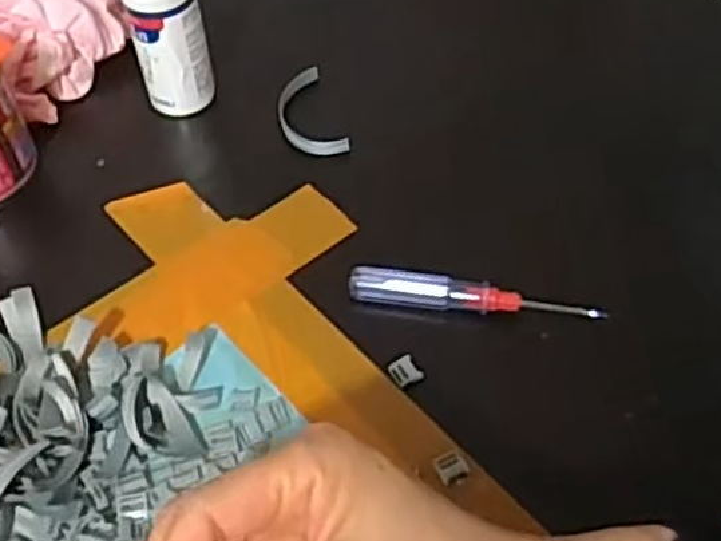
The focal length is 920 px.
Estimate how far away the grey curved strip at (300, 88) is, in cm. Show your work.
Opposite edges: (302, 70), (340, 157)
Real size across the view ≈ 5.6 cm
Size in pixels = √((340 - 302)² + (157 - 70)²) = 95 px
Distance = focal length · real size / size in pixels = 920 · 5.6 / 95 = 54.2 cm
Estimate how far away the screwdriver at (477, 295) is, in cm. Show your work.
Opposite edges: (348, 286), (605, 312)
Real size across the view ≈ 12.5 cm
Size in pixels = √((605 - 348)² + (312 - 286)²) = 258 px
Distance = focal length · real size / size in pixels = 920 · 12.5 / 258 = 44.6 cm
